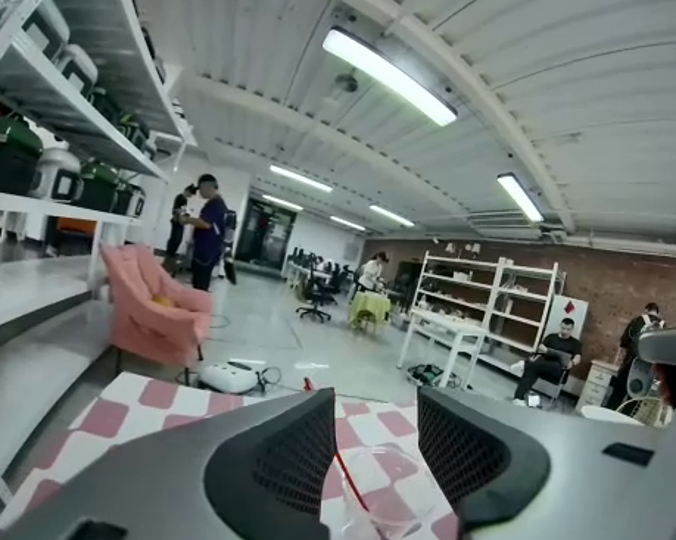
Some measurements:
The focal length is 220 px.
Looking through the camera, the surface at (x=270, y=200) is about 5203 millimeters away.
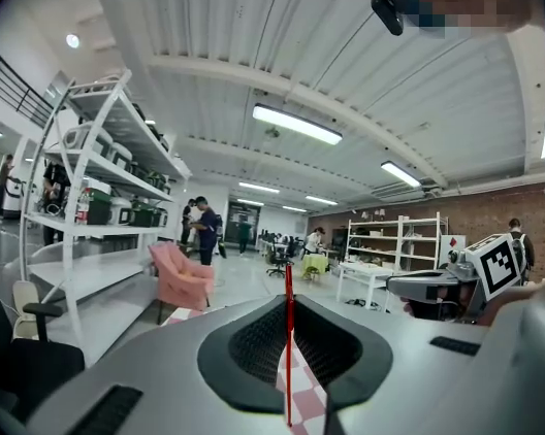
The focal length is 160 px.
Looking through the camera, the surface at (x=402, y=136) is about 1827 millimeters away.
